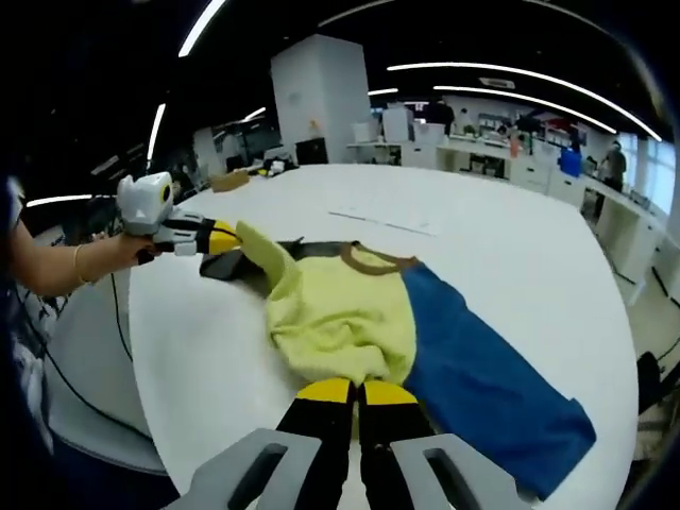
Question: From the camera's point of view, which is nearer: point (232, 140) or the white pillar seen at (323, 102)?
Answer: the white pillar seen at (323, 102)

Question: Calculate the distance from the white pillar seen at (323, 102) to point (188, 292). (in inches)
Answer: 112.9 in

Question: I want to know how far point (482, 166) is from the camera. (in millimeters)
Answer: 3486 mm

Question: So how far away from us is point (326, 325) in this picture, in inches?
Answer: 9.1 in

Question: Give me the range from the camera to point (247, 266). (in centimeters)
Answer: 37.9 cm

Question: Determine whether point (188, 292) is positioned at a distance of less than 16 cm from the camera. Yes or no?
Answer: no

